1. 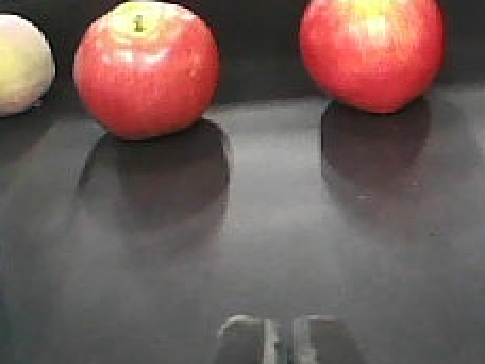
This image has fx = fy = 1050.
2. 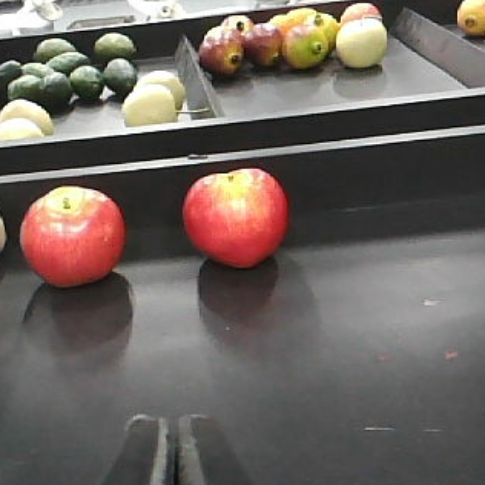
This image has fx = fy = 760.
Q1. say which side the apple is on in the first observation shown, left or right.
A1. left

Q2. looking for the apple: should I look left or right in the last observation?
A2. left

